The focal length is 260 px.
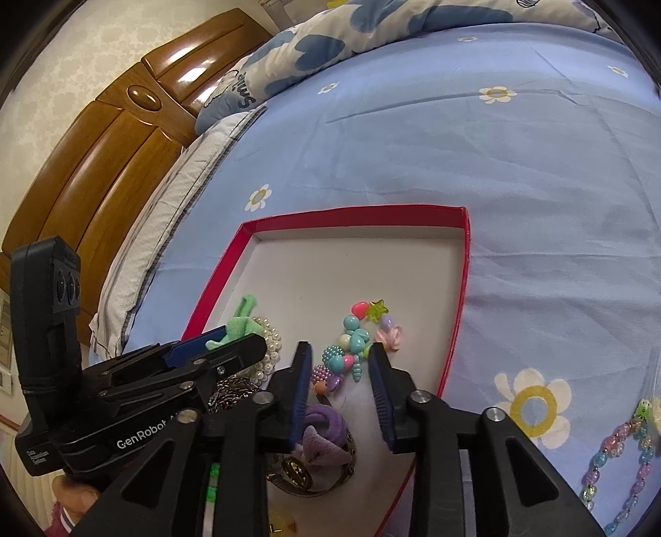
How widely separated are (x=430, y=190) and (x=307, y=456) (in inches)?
7.47

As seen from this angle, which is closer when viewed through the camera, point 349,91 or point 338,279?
point 338,279

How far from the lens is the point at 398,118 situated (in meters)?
0.245

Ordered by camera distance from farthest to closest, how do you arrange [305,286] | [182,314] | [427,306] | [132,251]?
[132,251] → [182,314] → [305,286] → [427,306]

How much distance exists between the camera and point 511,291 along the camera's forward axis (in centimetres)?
11.2

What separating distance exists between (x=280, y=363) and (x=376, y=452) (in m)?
0.089

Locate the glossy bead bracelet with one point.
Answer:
(355, 344)

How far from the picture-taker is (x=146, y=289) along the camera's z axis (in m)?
0.415

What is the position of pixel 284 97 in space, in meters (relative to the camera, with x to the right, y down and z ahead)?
(-0.126, -0.467, 0.571)

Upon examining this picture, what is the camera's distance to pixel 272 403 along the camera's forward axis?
0.074 metres

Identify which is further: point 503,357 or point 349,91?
point 349,91

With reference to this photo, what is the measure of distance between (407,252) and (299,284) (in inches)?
3.37

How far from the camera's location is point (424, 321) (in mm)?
131

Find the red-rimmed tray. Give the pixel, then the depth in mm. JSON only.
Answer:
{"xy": [355, 216], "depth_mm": 177}

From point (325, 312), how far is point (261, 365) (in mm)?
58

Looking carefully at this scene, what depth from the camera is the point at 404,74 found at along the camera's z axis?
0.307 metres

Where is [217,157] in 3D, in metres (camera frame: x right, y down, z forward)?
(-0.273, -0.272, 0.534)

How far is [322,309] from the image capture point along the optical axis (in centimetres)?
17.2

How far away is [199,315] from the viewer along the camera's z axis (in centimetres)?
21.3
